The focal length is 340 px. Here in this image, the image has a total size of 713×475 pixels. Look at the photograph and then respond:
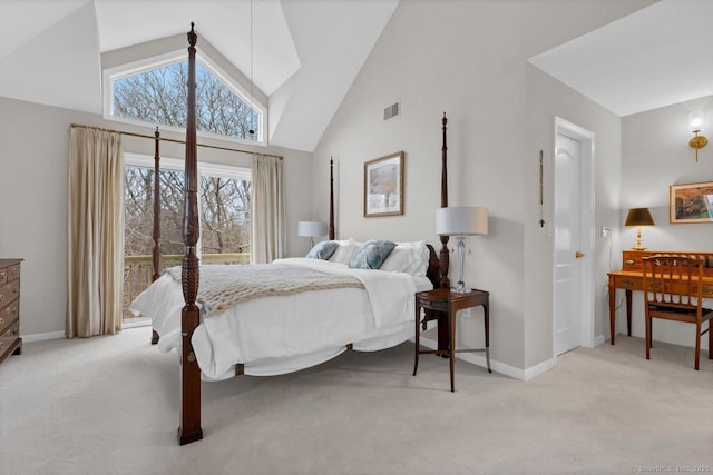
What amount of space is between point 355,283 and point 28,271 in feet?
11.8

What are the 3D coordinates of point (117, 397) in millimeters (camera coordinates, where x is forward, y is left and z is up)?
(2365, 1651, -1108)

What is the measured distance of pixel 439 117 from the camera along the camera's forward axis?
341 cm

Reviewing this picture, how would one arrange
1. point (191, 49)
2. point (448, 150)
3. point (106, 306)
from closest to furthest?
1. point (191, 49)
2. point (448, 150)
3. point (106, 306)

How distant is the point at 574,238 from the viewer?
3.47 meters

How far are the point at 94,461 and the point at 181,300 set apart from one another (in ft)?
3.02

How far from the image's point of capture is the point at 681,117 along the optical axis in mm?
3453

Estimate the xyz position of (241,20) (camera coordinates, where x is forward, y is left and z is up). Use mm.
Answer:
(4117, 1387, 2613)

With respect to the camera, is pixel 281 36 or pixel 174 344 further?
pixel 281 36

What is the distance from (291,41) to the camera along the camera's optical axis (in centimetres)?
419

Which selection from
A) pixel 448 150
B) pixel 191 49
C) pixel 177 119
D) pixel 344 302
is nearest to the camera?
pixel 191 49

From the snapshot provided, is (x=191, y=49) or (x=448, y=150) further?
(x=448, y=150)

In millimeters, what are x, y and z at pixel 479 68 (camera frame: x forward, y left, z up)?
(3039, -1093, 1503)

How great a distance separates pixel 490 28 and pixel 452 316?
2.47 meters

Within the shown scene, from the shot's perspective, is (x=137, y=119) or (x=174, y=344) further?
(x=137, y=119)

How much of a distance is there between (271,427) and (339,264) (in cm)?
203

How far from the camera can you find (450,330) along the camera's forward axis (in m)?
2.50

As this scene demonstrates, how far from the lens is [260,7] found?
3.87 m

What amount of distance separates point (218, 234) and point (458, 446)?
13.7 feet

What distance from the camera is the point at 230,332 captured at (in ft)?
6.66

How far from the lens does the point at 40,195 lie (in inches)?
144

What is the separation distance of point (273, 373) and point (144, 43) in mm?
4428

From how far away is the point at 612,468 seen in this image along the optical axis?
1.64 metres
